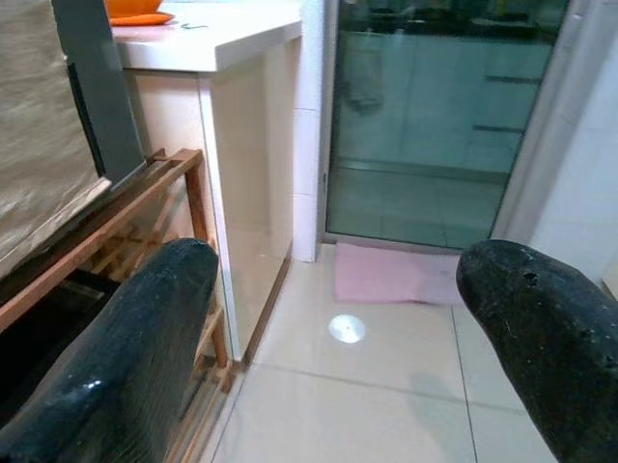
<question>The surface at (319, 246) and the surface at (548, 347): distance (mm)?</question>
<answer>1259 millimetres.</answer>
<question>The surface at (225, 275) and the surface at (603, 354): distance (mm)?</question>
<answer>764 millimetres.</answer>
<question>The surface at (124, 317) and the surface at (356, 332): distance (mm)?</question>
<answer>1037 millimetres.</answer>
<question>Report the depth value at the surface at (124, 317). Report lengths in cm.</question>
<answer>6.4 centimetres.</answer>
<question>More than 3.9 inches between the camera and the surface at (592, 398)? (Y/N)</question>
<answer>N.</answer>
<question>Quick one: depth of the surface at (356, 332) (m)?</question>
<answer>1.051 metres.</answer>
